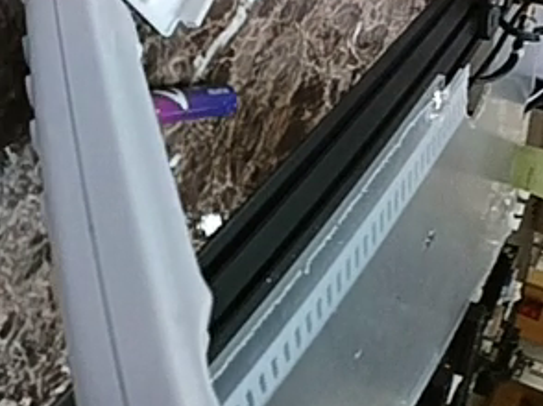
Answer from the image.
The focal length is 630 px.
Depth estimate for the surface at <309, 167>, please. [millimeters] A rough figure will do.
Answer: That's 288 millimetres.
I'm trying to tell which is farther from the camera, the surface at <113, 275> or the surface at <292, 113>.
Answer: The surface at <292, 113> is the farther one.
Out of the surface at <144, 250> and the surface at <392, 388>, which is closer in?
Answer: It looks like the surface at <144, 250> is nearer.
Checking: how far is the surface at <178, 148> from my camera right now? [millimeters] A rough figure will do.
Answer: Roughly 202 millimetres from the viewpoint.
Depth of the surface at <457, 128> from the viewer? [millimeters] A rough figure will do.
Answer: 483 millimetres from the camera.
